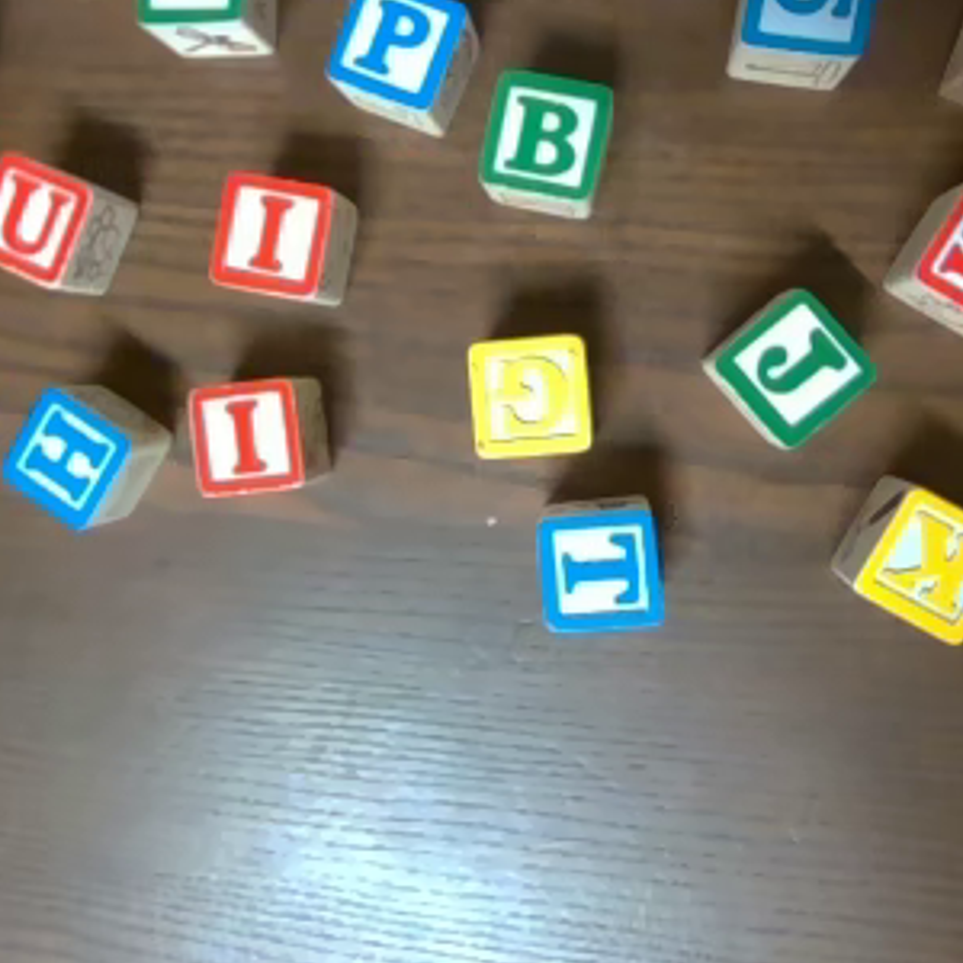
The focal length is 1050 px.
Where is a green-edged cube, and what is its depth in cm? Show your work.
Pixel: (791, 367)
Edges: (743, 410), (840, 326)
Apparent size = sqrt((840 - 743)^2 + (410 - 326)^2) = 128 px
Real size ≈ 3.1 cm
Distance = focal length * real size / apparent size = 1050 * 3.1 / 128 = 25.4 cm
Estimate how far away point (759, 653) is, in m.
0.29
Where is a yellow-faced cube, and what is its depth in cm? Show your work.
Pixel: (528, 373)
Edges: (474, 402), (590, 392)
Apparent size = sqrt((590 - 474)^2 + (402 - 392)^2) = 116 px
Real size ≈ 3.0 cm
Distance = focal length * real size / apparent size = 1050 * 3.0 / 116 = 27.2 cm
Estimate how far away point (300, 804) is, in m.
0.32
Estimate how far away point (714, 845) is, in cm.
29.8
